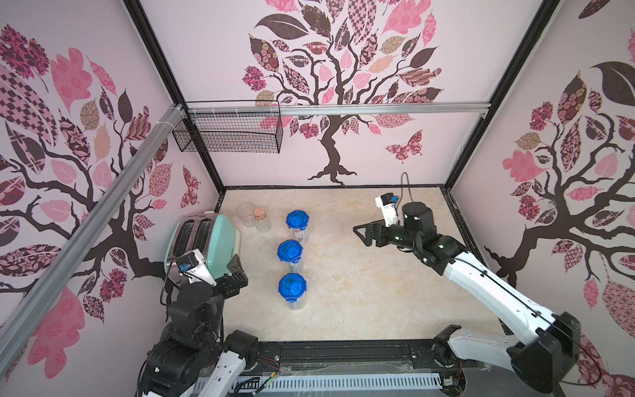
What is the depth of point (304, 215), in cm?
94.5
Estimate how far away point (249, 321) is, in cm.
83.2
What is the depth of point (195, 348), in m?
0.443
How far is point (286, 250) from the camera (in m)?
0.848
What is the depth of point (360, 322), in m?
0.825
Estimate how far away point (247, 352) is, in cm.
64.0
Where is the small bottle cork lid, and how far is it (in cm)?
(260, 214), 99.3 cm
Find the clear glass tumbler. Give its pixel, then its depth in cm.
(245, 211), 108.8 cm
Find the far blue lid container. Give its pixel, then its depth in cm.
(298, 221), 92.7 cm
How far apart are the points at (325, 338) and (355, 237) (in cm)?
42.1
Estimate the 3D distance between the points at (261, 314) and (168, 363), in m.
0.472
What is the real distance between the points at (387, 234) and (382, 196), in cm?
10.7
